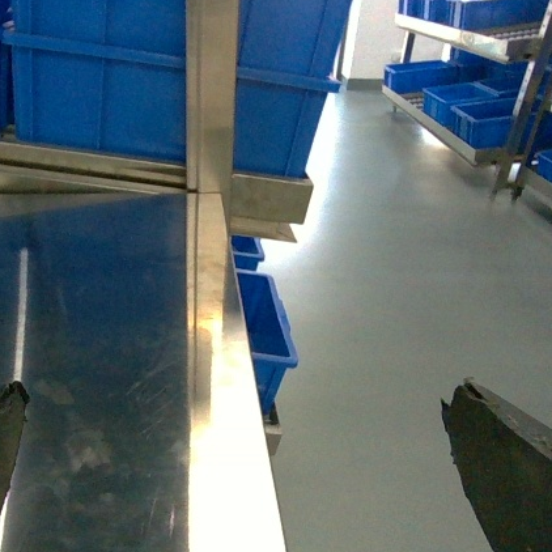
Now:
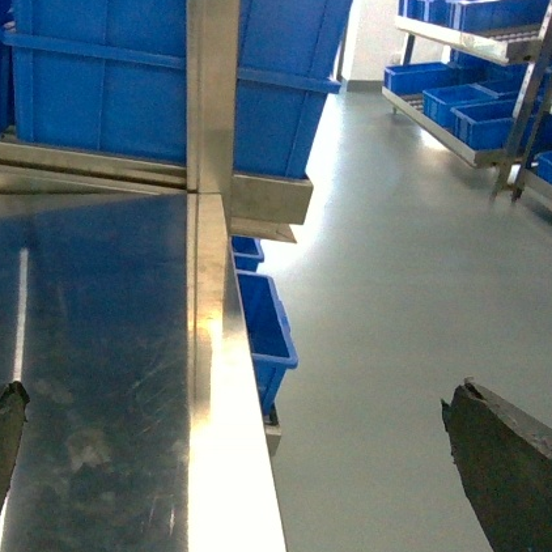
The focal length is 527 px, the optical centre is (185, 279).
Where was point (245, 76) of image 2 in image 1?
[245, 75]
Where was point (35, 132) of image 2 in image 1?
[35, 132]
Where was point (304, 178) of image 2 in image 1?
[304, 177]
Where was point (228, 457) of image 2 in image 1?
[228, 458]
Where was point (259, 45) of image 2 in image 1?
[259, 44]
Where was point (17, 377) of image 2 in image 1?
[17, 377]
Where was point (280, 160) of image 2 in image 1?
[280, 159]
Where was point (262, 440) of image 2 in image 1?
[262, 440]
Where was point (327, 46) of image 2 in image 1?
[327, 45]
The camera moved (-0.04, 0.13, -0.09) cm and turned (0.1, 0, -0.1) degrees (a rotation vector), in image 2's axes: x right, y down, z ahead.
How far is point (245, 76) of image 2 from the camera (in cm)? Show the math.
In image 1: (245, 75)
Lens distortion: small
With the camera's turn undone = (245, 75) rotated by (-0.1, 0, 0.1) degrees = (245, 76)
Shift in x = 245 − 245 = 0 px, too small to triangulate
Estimated depth ≈ 74.4 cm
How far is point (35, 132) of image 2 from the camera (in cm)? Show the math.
In image 1: (35, 132)
Lens distortion: small
With the camera's turn undone = (35, 132) rotated by (-0.1, 0, 0.1) degrees = (35, 133)
Shift in y = 133 − 132 = 1 px, too small to triangulate
Estimated depth ≈ 79.9 cm
